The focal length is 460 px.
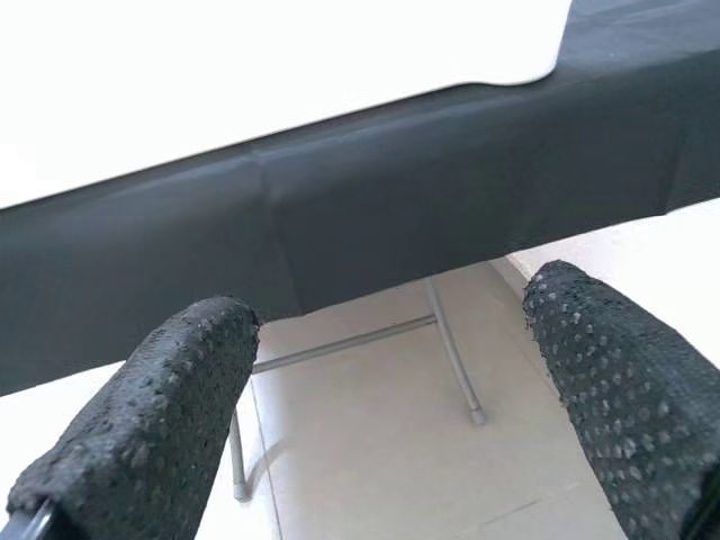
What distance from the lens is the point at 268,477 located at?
2.694 ft

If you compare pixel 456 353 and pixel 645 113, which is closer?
pixel 645 113

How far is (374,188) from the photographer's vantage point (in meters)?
0.27

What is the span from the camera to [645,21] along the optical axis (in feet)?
1.08

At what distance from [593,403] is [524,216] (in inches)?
9.70

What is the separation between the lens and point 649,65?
0.898 ft

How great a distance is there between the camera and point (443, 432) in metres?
0.83

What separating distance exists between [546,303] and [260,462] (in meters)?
0.85

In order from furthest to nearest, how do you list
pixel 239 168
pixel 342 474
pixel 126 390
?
pixel 342 474 → pixel 239 168 → pixel 126 390

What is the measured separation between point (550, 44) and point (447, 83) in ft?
0.20

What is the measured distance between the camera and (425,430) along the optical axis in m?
0.83

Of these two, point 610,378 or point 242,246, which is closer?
point 610,378

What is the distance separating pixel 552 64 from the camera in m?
0.27

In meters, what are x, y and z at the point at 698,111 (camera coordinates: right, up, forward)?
(0.212, 0.100, 0.288)

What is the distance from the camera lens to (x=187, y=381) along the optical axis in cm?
6.8

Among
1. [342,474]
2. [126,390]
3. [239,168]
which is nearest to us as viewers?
[126,390]

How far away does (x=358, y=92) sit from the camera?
10.05 inches

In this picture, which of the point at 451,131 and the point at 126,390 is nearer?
the point at 126,390

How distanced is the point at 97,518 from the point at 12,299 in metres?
0.29

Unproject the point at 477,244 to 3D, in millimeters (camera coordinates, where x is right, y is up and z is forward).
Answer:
(77, 16, 310)

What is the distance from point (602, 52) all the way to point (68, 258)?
0.35 m

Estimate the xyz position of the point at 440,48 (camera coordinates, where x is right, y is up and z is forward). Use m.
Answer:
(0.042, 0.120, 0.249)

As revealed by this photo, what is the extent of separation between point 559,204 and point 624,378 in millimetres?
262
